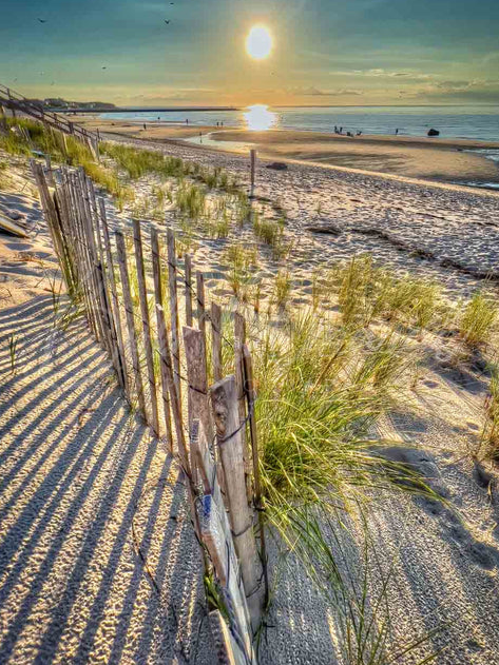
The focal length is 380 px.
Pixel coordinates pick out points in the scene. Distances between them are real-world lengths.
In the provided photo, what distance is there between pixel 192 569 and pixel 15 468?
2.94 ft

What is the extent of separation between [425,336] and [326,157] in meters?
21.1

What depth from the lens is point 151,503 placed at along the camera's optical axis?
67.4 inches

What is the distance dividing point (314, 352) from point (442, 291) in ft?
11.5

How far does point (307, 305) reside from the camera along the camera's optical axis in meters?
4.32

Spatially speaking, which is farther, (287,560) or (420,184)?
(420,184)

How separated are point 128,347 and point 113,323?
61 centimetres

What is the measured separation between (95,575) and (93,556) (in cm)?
7

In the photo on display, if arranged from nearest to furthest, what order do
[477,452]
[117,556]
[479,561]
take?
[117,556]
[479,561]
[477,452]

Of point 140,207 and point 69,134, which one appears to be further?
point 69,134

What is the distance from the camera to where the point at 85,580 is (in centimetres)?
136

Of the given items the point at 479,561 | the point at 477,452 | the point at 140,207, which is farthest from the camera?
the point at 140,207

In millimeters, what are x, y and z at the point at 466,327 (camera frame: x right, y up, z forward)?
(2129, 55, 3664)

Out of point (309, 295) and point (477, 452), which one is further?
point (309, 295)

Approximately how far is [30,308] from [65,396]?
4.07 feet

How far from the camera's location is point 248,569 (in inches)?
52.1

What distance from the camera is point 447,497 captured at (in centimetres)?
206

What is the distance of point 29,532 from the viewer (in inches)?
57.3

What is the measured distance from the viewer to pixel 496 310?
3.67 m

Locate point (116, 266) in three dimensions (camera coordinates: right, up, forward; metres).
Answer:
(-1.65, 0.83, 4.72)

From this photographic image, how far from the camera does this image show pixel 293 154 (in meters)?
23.7

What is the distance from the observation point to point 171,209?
819 centimetres

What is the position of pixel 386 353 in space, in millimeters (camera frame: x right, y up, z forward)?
(988, -149, 2707)
